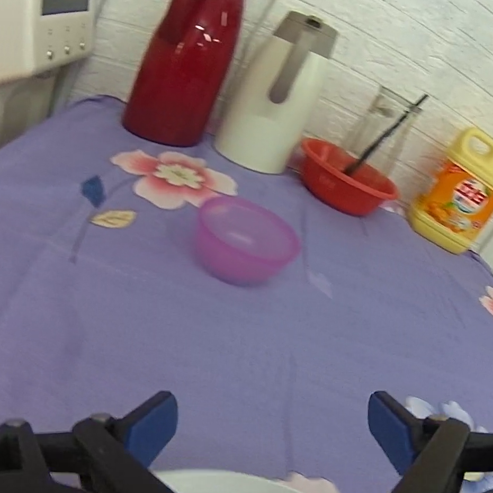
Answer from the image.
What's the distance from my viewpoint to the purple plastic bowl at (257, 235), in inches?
around 15.5 in
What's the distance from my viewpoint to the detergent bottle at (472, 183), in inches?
around 25.3 in
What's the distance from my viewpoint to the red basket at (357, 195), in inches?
around 22.7 in
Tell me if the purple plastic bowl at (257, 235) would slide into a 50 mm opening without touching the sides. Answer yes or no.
no
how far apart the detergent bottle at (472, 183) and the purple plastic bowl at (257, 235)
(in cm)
around 46.5 cm
